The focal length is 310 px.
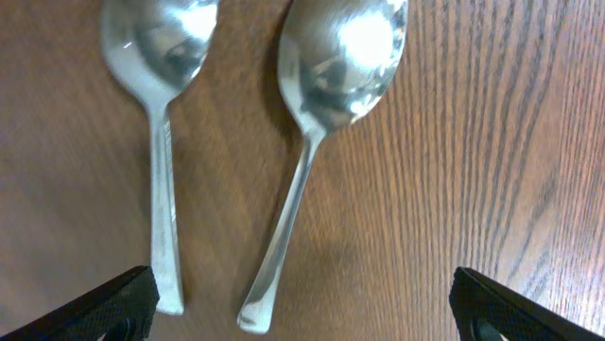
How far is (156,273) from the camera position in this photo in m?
0.168

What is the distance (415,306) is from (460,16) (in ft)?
0.447

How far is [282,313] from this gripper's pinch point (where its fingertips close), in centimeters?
9.0

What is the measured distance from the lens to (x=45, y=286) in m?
0.183

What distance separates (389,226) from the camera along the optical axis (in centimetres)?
14.3

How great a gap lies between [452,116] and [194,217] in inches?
4.95

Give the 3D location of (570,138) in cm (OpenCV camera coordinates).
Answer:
(10.7, -1.2, 12.0)

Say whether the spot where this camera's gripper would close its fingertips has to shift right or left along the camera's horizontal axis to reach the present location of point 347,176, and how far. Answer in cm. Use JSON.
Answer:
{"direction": "right", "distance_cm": 2.1}

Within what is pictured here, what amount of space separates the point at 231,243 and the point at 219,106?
70 millimetres

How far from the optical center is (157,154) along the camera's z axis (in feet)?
0.460

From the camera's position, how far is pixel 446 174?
131mm

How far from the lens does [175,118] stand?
13.3cm

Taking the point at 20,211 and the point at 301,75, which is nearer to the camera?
the point at 301,75

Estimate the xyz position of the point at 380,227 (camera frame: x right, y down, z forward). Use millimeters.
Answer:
(38, 27, 144)

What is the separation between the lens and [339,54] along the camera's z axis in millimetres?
108

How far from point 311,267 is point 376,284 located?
0.035 metres

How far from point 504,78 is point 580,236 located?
8.3 cm

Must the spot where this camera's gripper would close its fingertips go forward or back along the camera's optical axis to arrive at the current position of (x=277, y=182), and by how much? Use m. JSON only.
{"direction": "forward", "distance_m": 0.046}

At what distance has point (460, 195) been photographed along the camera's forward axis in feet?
0.439

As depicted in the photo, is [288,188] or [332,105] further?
[288,188]

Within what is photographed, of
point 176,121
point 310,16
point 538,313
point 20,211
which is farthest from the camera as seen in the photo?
point 20,211

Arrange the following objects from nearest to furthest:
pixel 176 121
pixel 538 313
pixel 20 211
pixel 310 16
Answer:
pixel 538 313
pixel 310 16
pixel 176 121
pixel 20 211

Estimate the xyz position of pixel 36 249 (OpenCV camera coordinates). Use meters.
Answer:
(-0.149, 0.045, 0.172)

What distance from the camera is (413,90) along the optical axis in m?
0.119

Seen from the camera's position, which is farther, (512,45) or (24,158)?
(24,158)

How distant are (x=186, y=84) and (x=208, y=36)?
20mm

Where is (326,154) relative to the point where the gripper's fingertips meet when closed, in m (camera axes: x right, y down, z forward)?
(0.012, -0.041, 0.038)
